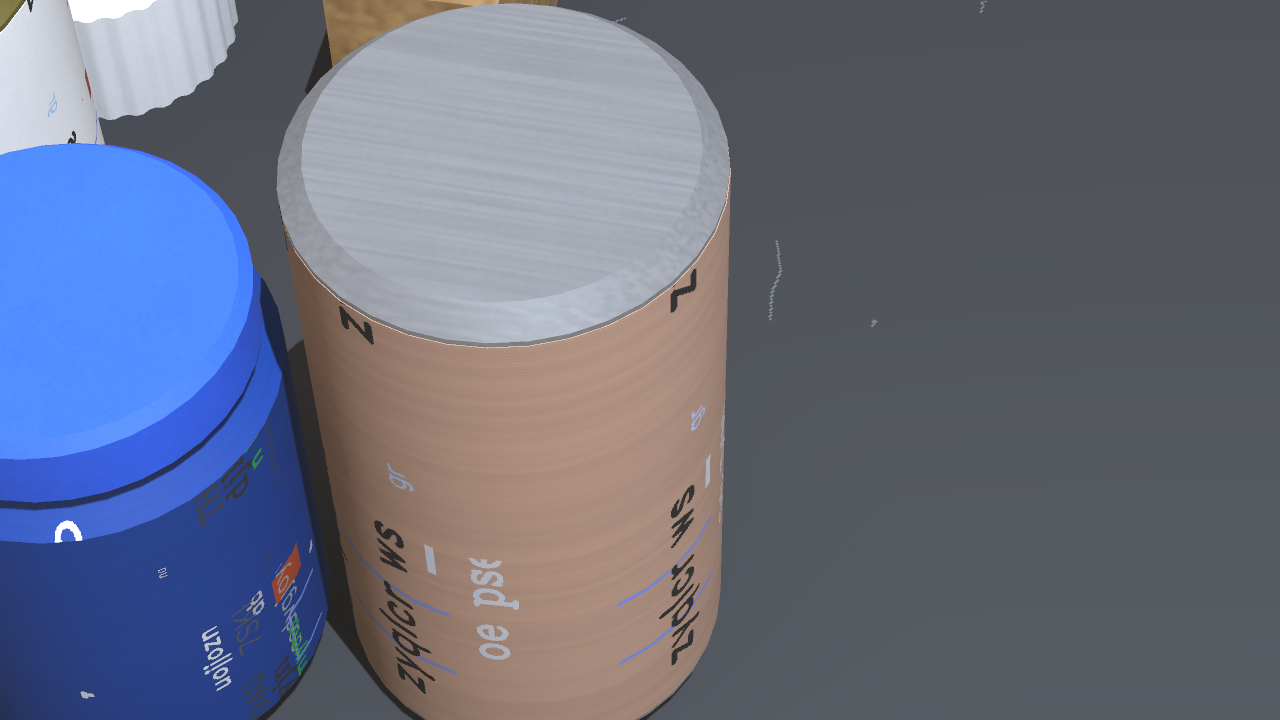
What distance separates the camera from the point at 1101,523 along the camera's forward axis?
1.594 ft

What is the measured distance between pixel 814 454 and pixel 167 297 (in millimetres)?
145

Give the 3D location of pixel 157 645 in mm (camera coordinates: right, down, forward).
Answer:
(-78, 46, 423)

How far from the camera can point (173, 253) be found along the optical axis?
1.325 ft

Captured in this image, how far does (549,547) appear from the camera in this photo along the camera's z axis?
0.404 metres

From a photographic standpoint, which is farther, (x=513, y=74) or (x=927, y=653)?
(x=927, y=653)

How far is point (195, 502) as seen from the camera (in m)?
0.402

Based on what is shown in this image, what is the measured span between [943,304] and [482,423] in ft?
0.535

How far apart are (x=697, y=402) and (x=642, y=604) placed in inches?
1.74

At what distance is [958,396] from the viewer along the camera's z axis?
0.504 m

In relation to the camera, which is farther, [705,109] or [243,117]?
[243,117]

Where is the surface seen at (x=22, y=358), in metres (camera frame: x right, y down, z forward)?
(-0.092, 0.000, 0.392)

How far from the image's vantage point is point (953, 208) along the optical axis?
533mm

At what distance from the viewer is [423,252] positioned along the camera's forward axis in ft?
1.208

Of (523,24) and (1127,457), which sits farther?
(1127,457)

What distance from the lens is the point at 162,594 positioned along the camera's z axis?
0.414 meters

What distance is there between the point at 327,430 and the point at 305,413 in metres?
0.095
